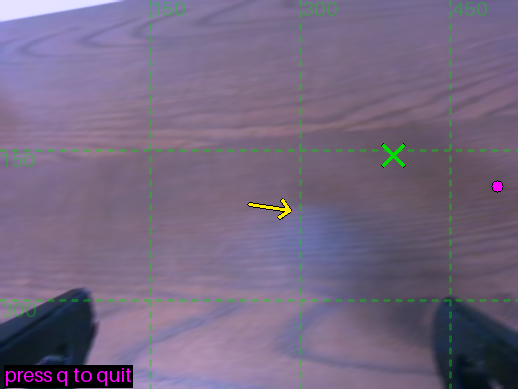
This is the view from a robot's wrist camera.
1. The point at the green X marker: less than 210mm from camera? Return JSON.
{"estimate": false}
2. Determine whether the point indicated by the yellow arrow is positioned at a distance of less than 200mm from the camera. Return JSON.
{"estimate": false}
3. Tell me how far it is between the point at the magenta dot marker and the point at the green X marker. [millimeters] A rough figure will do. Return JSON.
{"estimate_mm": 94}
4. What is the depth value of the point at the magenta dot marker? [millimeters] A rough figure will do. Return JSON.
{"estimate_mm": 314}
